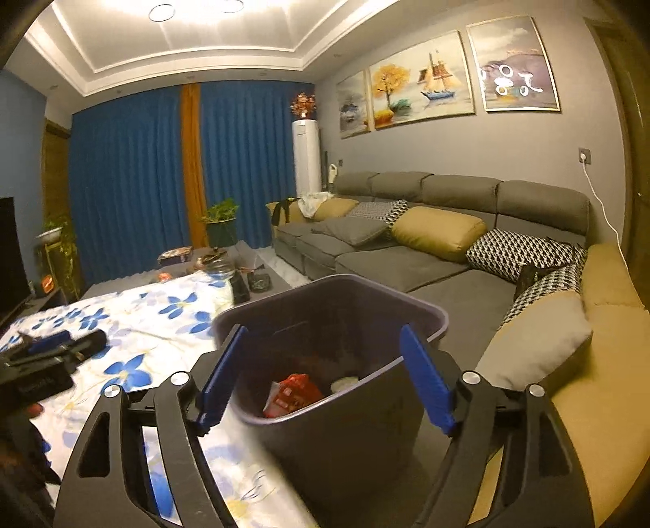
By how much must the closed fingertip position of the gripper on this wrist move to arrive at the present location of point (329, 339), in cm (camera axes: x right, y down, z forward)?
(1.0, 9.0, 29.0)

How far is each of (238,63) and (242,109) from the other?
698 millimetres

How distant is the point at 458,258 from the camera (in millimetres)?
1294

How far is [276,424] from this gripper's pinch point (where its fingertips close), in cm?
8.5

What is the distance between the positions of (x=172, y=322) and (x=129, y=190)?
10.273 feet

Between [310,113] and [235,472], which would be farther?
[310,113]

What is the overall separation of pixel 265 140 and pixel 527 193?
10.254ft

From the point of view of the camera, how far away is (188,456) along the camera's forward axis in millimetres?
41

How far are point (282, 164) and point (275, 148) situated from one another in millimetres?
253

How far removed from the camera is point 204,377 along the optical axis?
0.072 m

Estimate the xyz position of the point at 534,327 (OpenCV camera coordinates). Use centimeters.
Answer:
(39.2, 11.6, 33.3)

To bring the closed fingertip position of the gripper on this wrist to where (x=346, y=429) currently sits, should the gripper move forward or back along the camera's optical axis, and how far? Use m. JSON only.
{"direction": "forward", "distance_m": 0.059}

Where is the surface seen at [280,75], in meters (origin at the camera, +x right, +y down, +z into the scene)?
(-0.599, -2.658, 2.742)

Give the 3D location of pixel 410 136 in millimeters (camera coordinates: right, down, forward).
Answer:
(804, -1180, 1982)

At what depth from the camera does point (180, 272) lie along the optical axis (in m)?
1.303

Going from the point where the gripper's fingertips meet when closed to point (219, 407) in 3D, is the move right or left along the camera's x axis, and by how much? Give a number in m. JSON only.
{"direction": "left", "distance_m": 0.037}

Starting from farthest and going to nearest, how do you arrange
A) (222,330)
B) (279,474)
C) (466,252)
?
1. (466,252)
2. (222,330)
3. (279,474)

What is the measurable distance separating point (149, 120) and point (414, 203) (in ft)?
10.820

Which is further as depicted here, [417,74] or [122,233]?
[122,233]

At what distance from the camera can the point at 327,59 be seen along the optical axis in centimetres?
232.6

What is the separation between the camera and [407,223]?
166.8cm

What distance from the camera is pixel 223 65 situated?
2173 mm

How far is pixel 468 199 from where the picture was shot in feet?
4.781

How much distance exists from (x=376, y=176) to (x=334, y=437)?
245.9 centimetres

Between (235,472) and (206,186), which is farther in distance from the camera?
(206,186)

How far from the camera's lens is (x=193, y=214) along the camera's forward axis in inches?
114.29

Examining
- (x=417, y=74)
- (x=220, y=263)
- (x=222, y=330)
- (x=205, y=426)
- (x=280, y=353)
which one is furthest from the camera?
(x=417, y=74)
